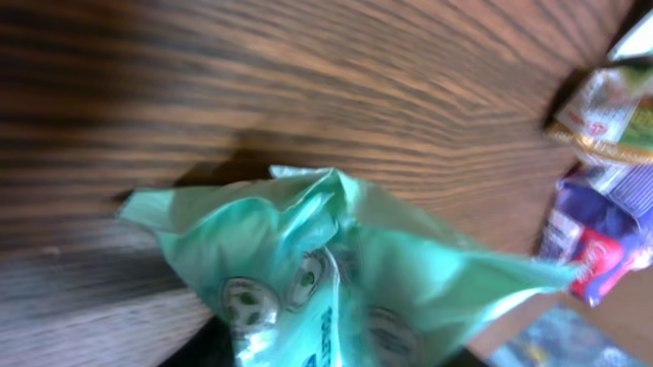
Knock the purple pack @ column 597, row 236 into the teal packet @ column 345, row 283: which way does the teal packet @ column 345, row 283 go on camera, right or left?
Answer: Left
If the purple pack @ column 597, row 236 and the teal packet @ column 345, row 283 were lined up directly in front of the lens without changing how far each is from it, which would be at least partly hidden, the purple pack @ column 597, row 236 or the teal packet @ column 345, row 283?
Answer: The purple pack
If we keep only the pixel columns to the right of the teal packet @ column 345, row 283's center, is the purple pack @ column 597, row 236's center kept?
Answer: Yes
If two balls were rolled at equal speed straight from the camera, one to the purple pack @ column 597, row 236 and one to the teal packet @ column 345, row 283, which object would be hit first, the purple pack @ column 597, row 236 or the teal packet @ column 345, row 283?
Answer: The teal packet
